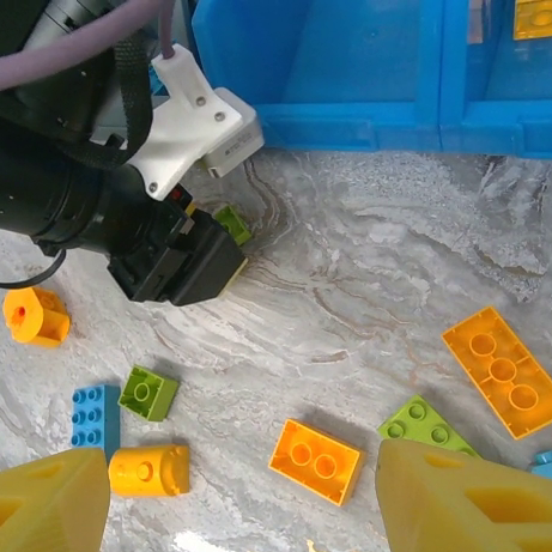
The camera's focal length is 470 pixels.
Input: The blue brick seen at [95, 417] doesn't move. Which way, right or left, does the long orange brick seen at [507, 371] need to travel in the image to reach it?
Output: Left.
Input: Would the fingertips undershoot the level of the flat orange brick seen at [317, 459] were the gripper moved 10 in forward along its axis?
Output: Nope.
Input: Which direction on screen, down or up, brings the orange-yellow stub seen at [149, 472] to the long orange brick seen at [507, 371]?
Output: Up.
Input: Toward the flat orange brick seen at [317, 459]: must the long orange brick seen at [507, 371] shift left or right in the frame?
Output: Left.
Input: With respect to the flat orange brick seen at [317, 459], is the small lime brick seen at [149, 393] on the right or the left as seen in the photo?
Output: Left.
